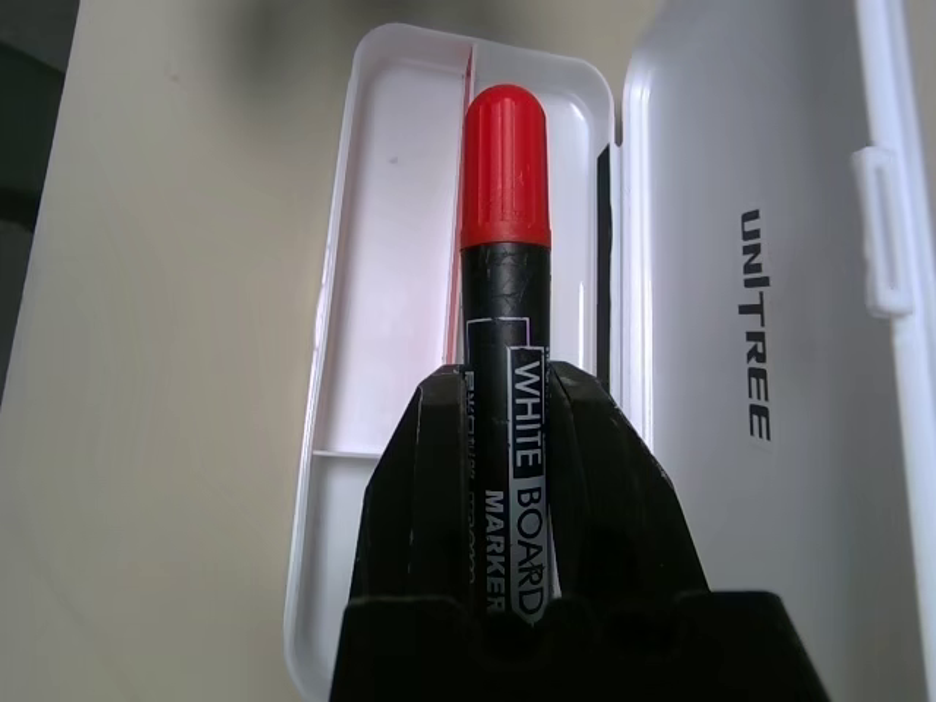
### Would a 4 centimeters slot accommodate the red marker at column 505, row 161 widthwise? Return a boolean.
True

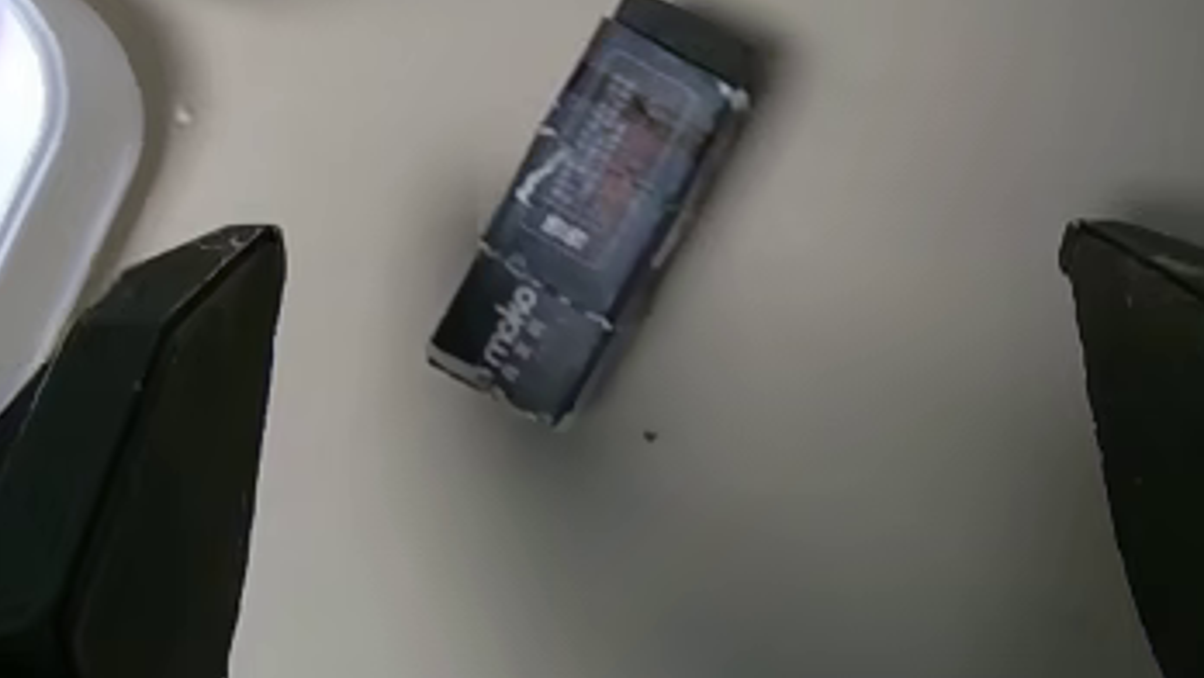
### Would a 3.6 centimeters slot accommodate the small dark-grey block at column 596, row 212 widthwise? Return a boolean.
True

